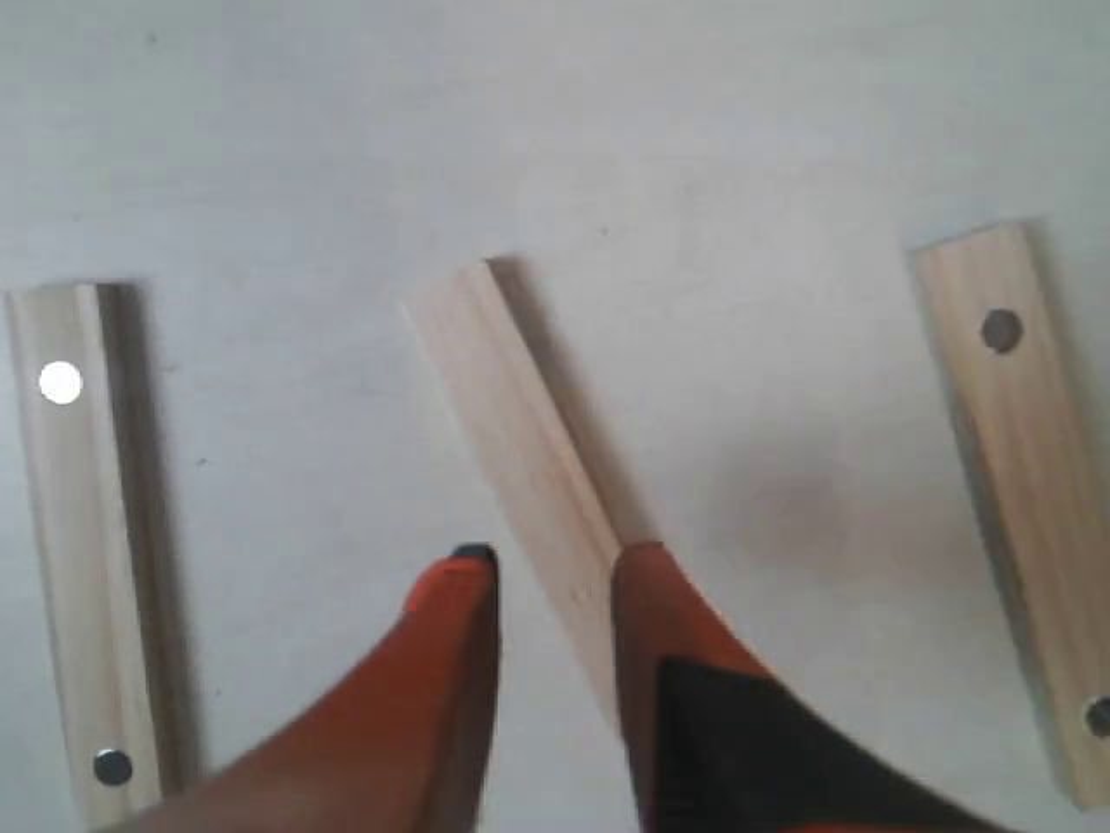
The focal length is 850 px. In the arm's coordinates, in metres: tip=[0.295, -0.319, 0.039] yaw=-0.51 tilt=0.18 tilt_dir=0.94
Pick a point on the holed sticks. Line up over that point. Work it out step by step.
Holed sticks: pixel (84, 549)
Spot straight below the gripper: (556, 512)
Gap right in the picture ≈ -0.085 m
Gap up in the picture ≈ -0.005 m
Picture right, in the arm's axes = (cos(yaw), sin(yaw)) = (cos(-0.51), sin(-0.51)) = (0.873, -0.488)
Picture up, in the arm's axes = (-sin(yaw), cos(yaw)) = (0.488, 0.873)
Move = gap right × picture right + gap up × picture up = -0.085 × (0.873, -0.488) + (-0.005) × (0.488, 0.873) = (-0.077, 0.037) m
Goal = tip + move = (0.295, -0.319) + (-0.077, 0.037) = (0.218, -0.282) m
Length of the move = √((-0.077)² + 0.037²) = 0.085 m
Lined up already (within 0.02 m)? 0.085 ≥ 0.02, so no
